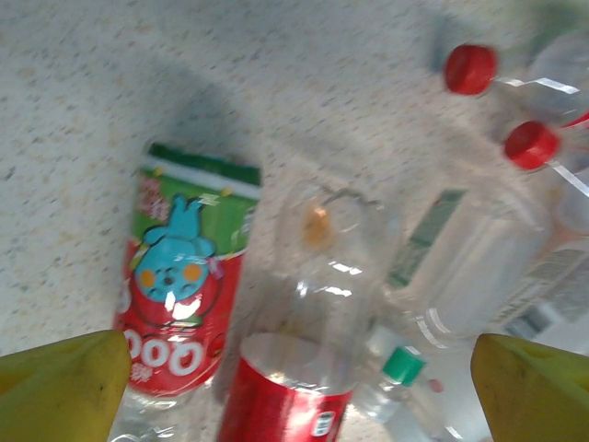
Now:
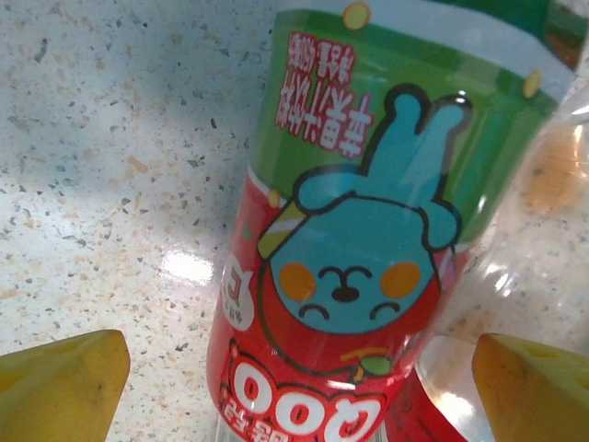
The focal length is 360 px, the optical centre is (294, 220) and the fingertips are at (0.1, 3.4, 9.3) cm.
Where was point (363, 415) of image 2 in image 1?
[192, 352]
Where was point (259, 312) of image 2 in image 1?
[132, 299]
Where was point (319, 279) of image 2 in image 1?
[156, 275]
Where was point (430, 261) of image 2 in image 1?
[207, 265]
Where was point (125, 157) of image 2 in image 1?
[59, 232]
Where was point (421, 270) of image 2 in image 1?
[201, 267]
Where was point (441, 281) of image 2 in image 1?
[214, 273]
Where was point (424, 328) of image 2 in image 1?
[215, 299]
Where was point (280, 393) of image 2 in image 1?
[144, 342]
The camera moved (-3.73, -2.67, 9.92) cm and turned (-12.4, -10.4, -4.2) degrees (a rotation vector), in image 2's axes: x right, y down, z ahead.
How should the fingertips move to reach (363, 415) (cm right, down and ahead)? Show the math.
Match in image 1: (192, 352)
Lens distortion: small
Without the rotation = (192, 352) rotated by (12.4, 10.4, 4.2) degrees = (257, 261)
Shift in y = 261 - 415 = -154 px
Pixels from centre = 261 - 220 = 41 px
Depth = (focal length × move down - pixels from centre × move ahead) / shift = (360 × (-2.67) - 41 × 9.92) / (-154) = (-961.2 - 406.72) / (-154) = -1367.92 / (-154) = 8.9 cm
Right of the camera = (x - centre x) × depth / focal length = (363 - 294) × 8.9 / 360 = 1.7 cm
Down from the camera = (y - centre y) × depth / focal length = (415 - 220) × 8.9 / 360 = 4.8 cm
From the fingertips = (right, down, depth) - fingertips = (1.7, 4.8, 8.9) - (0.1, 3.4, 9.3) = (1.6, 1.4, -0.4) cm
If I closed now, would that point be between the fingertips? maybe
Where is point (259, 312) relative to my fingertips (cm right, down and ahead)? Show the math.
Match in image 1: (132, 299)
Lens distortion: small
Without the rotation = (132, 299) rotated by (12.4, 10.4, 4.2) degrees = (206, 209)
Shift in y = 209 - 312 = -103 px
Pixels from centre = 209 - 220 = -11 px
Depth = (focal length × move down - pixels from centre × move ahead) / shift = (360 × (-2.67) - (-11) × 9.92) / (-103) = (-961.2 - (-109.12)) / (-103) = -852.08 / (-103) = 8.3 cm
Right of the camera = (x - centre x) × depth / focal length = (259 - 294) × 8.3 / 360 = -0.8 cm
Down from the camera = (y - centre y) × depth / focal length = (312 - 220) × 8.3 / 360 = 2.1 cm
From the fingertips = (right, down, depth) - fingertips = (-0.8, 2.1, 8.3) - (0.1, 3.4, 9.3) = (-0.9, -1.3, -1.0) cm
If I closed now, would that point be between the fingertips? maybe
